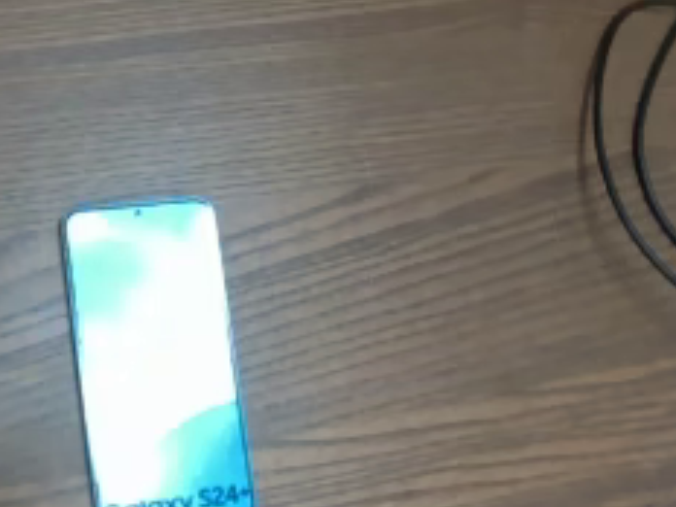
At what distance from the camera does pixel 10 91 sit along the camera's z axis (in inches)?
17.72

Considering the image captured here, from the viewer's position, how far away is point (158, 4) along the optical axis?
487 mm

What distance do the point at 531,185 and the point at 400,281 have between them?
0.323 ft

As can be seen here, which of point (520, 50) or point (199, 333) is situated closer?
point (199, 333)

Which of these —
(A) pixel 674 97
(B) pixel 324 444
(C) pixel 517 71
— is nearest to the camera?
(B) pixel 324 444

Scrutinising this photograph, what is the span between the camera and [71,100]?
1.511ft

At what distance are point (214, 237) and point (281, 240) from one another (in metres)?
0.04

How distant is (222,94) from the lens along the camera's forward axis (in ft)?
1.61

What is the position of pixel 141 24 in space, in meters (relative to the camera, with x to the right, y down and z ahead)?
(-0.102, -0.119, 0.482)

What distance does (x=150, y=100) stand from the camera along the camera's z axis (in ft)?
1.56

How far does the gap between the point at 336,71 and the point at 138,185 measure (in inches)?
5.03

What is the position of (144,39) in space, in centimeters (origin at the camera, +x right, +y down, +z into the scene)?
(-10.1, -11.1, 48.1)

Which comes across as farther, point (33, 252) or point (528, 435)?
point (528, 435)

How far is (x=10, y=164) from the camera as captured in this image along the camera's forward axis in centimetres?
44.4

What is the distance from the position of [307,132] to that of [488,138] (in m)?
0.10

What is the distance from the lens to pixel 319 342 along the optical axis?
1.594 feet

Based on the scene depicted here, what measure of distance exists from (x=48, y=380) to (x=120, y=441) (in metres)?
0.04

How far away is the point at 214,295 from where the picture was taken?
1.513 ft

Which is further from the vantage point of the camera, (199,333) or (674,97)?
(674,97)

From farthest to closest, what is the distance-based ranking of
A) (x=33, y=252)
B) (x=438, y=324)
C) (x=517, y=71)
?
(x=517, y=71), (x=438, y=324), (x=33, y=252)

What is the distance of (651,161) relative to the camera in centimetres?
58.1

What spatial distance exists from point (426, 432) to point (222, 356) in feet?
0.38

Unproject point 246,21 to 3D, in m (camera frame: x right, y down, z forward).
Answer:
(-0.050, -0.123, 0.504)
